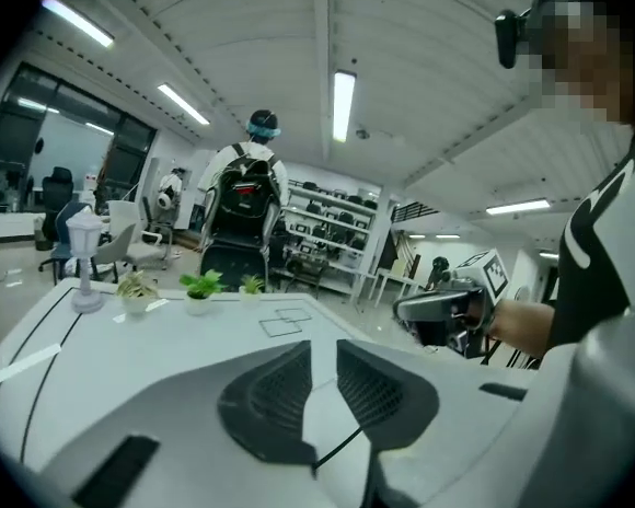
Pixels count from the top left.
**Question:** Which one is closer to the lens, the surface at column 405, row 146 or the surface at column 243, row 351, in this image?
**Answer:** surface at column 243, row 351

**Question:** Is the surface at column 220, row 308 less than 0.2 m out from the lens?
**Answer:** no

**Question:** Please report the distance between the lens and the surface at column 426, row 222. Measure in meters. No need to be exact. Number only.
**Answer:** 5.0

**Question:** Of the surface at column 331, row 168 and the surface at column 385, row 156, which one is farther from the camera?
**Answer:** surface at column 331, row 168

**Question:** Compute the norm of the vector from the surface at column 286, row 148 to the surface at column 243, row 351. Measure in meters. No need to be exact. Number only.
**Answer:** 4.4

